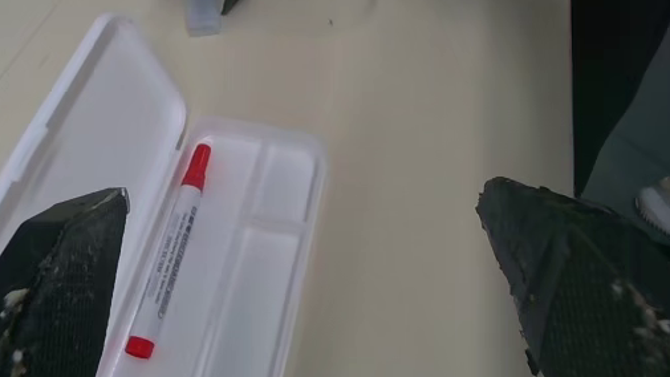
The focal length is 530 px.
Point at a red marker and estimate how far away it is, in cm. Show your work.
Location: (174, 240)
Edges: (136, 356), (206, 145)
Span in pixels = √((206 - 136)² + (356 - 145)²) = 222 px
True span ≈ 12.5 cm
Distance from the camera = focal length · true span / span in pixels = 530 · 12.5 / 222 = 29.8 cm
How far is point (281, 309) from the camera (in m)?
0.27
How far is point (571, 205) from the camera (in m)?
0.08
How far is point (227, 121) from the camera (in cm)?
32.8
